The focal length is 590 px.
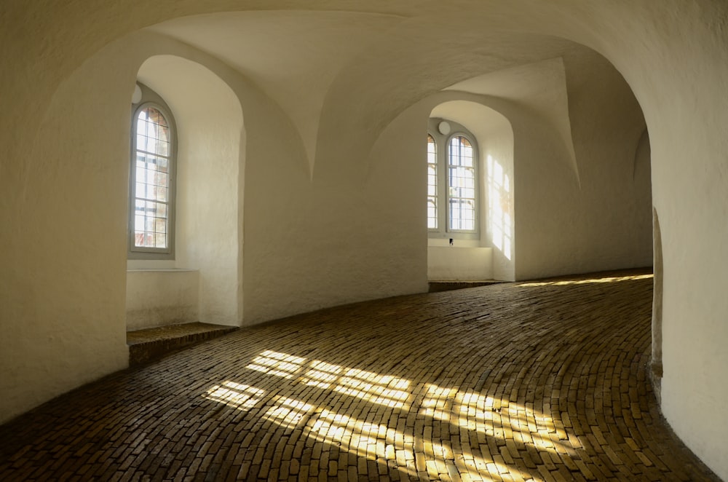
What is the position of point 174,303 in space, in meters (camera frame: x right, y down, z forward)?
(-2.64, 0.87, 8.20)

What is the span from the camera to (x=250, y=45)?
7.31m

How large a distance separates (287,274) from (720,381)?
6.50 metres

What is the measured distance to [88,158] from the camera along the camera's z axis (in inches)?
228

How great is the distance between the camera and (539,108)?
38.5ft

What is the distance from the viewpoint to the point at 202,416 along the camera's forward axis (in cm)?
470

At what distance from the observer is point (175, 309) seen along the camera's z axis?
8203 millimetres

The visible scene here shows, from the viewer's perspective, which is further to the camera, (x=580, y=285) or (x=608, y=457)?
(x=580, y=285)

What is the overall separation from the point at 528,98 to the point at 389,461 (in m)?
9.23

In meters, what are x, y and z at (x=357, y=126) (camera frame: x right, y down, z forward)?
(-0.11, -1.85, 9.52)

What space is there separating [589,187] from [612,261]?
173 centimetres

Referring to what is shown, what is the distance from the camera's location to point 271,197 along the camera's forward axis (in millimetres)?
8695

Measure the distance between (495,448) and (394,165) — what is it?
7062 millimetres

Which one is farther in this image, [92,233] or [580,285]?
[580,285]

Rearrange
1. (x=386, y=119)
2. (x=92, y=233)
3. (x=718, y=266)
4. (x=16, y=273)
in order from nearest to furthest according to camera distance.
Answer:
(x=718, y=266) < (x=16, y=273) < (x=92, y=233) < (x=386, y=119)

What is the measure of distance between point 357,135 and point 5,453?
6923 millimetres

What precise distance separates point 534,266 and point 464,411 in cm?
787

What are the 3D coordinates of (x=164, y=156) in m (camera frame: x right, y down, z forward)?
(-2.92, -1.24, 8.64)

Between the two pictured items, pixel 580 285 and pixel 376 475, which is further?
pixel 580 285

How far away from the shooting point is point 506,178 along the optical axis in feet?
39.7

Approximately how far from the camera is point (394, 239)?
10.5 metres

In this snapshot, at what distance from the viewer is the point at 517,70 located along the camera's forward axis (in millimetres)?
10109

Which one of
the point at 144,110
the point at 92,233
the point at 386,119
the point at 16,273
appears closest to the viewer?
the point at 16,273
